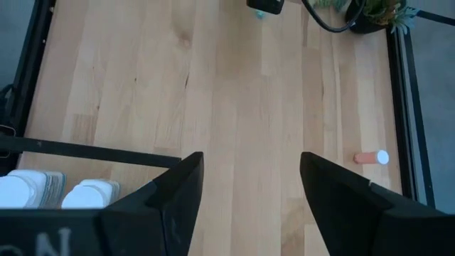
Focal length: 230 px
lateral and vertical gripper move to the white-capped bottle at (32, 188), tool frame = Left 208 millimetres, down 85 millimetres
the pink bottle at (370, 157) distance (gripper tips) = 431 millimetres
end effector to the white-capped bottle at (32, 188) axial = 100 millimetres
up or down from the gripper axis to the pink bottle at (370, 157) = Down
